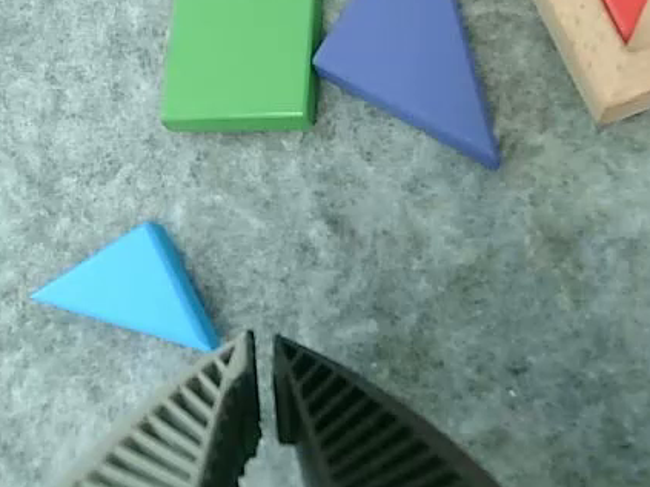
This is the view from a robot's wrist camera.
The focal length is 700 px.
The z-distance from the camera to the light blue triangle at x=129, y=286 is 14.9 centimetres.
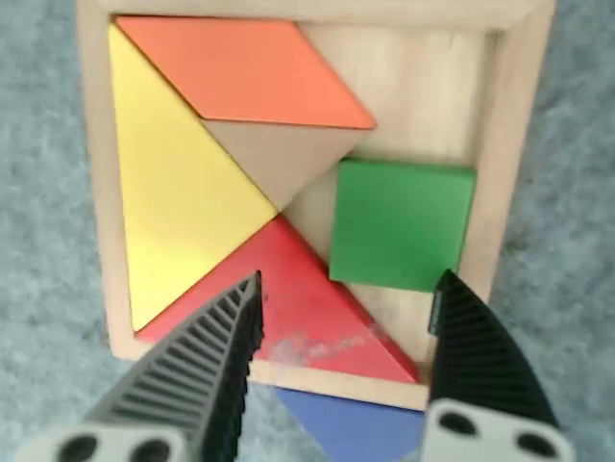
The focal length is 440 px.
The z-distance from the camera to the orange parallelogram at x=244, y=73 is 11.0 centimetres.
